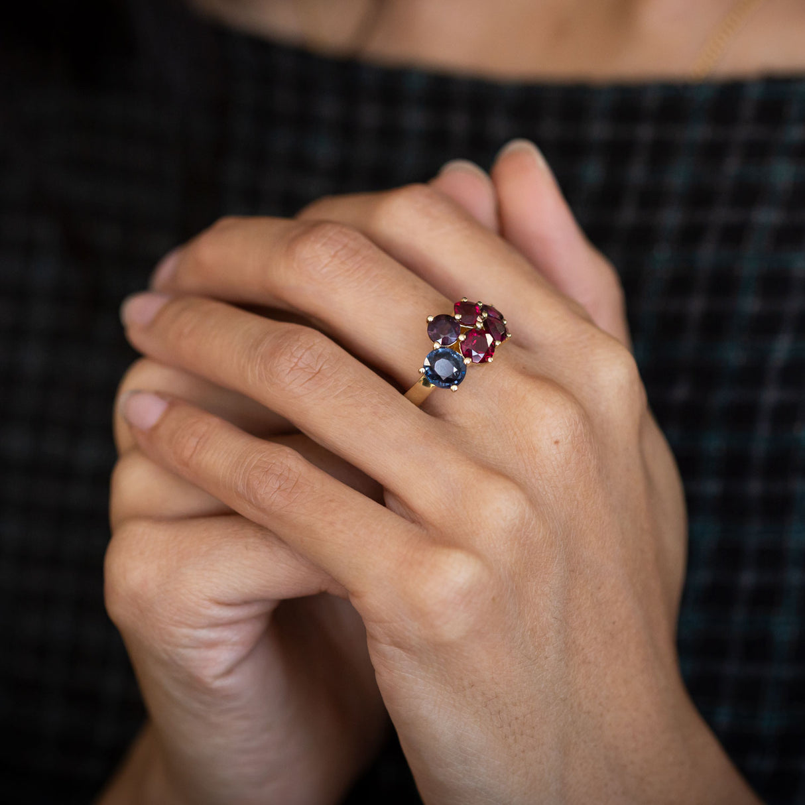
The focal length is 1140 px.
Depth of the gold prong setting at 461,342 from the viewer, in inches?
8.1 inches
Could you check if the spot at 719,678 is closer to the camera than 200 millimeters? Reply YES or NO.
NO
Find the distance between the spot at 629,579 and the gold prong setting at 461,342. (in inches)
2.2 inches
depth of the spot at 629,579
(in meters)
0.217 meters
